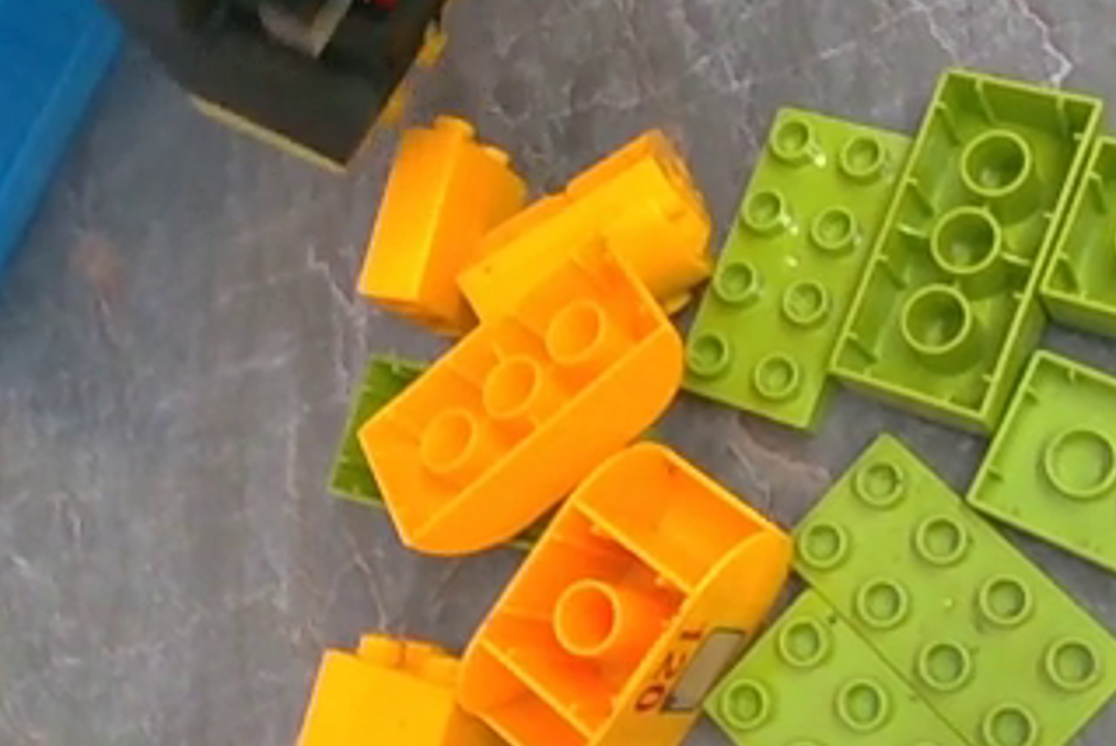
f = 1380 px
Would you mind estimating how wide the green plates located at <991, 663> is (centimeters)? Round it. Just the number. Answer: 3
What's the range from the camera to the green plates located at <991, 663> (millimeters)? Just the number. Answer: 248
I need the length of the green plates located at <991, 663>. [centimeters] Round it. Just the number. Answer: 6
